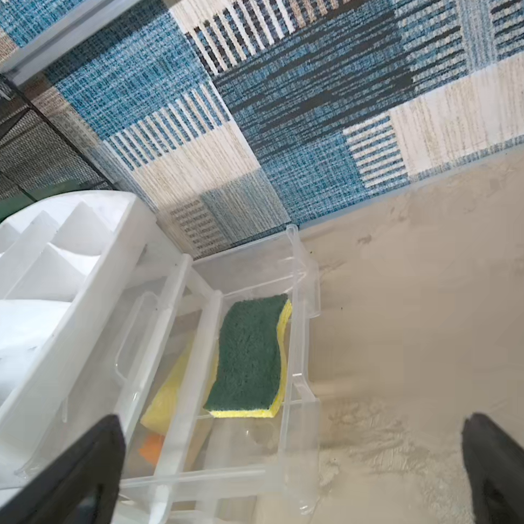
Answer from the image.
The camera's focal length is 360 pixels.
- For the sponge at pixel x=247, y=393, what's the left/right correction for the gripper?
- Left 4.2 cm.
- Is the gripper going to be short of the sponge at pixel x=247, y=393 even after moving 10 cm in the direction it points?
- Yep.
